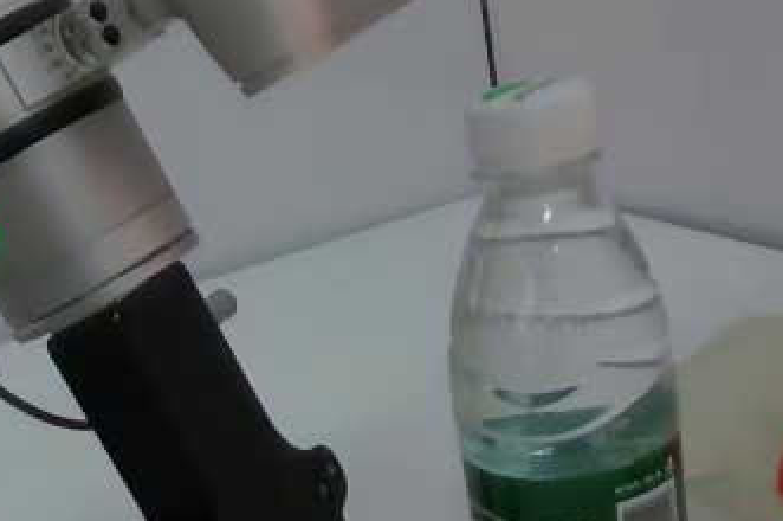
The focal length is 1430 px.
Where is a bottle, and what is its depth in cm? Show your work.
Position in the image: (573, 448)
Edge pixels: (455, 414), (675, 389)
Span in the image = sqrt((675 - 455)^2 + (414 - 389)^2) = 221 px
Physical span ≈ 5.7 cm
Distance = focal length * physical span / span in the image = 1430 * 5.7 / 221 = 36.9 cm
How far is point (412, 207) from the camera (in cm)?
96.8
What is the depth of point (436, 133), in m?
0.956
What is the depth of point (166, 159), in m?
0.900
